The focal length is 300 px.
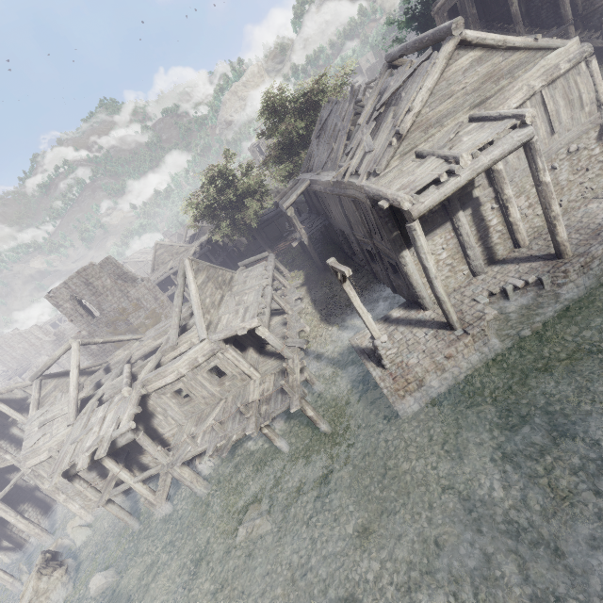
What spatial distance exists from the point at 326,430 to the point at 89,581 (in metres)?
14.3

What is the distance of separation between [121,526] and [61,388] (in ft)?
33.6

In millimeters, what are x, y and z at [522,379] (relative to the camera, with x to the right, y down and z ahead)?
(7225, 2542, 9859)

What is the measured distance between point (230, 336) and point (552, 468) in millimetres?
11689

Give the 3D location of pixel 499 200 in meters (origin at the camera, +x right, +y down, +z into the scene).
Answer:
(7.96, -4.07, 12.10)

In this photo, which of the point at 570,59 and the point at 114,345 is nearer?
the point at 570,59

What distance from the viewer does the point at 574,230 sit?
11.9m

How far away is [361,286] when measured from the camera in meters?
19.3

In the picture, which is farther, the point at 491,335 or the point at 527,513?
the point at 491,335

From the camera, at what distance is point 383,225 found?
1162cm

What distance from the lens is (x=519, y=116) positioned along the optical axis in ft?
30.4

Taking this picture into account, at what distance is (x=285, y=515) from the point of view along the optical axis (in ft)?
36.7

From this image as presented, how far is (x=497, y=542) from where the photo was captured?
727 centimetres

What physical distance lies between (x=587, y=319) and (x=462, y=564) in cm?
852

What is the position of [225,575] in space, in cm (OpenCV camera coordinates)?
(-273, 984, 1084)

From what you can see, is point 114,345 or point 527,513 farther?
point 114,345

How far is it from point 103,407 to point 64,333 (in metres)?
43.8

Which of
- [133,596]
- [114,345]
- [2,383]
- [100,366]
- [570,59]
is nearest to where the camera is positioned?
[570,59]

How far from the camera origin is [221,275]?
1909 cm

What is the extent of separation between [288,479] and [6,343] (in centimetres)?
6159

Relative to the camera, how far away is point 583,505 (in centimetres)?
689

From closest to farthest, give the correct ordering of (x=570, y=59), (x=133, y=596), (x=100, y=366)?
1. (x=570, y=59)
2. (x=133, y=596)
3. (x=100, y=366)

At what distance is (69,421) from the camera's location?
51.9 feet
